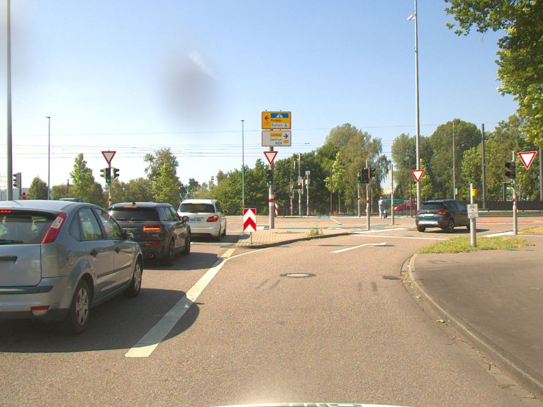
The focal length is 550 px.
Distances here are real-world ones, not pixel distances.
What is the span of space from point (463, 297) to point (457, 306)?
674 mm

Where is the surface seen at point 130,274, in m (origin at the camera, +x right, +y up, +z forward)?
(-2.11, -1.01, 8.31)

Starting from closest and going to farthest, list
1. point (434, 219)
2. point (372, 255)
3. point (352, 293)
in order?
point (352, 293) → point (372, 255) → point (434, 219)

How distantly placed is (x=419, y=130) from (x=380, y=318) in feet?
89.4

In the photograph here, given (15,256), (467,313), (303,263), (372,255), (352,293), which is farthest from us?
(372,255)

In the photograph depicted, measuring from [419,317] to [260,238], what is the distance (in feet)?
45.8

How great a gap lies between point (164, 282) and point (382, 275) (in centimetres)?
441

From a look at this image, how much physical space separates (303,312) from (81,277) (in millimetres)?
3019

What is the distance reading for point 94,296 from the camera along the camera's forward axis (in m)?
6.76

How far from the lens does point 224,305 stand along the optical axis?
818cm

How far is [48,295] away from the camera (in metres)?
5.76

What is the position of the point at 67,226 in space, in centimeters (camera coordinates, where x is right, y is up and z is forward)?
(-230, -25, 628)

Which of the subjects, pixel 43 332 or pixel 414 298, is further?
pixel 414 298

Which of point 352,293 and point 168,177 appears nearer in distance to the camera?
point 352,293

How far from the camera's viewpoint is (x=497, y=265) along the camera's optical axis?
11.4 m

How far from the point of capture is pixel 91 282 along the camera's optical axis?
672 cm

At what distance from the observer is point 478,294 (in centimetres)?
816

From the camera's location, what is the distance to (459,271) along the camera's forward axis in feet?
35.2

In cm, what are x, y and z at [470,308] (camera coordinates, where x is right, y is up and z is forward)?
(263, -132, 716)

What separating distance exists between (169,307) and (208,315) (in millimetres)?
873

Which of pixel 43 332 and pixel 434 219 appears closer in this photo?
pixel 43 332

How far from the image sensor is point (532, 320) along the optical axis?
6278 mm

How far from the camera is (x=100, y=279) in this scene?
276 inches
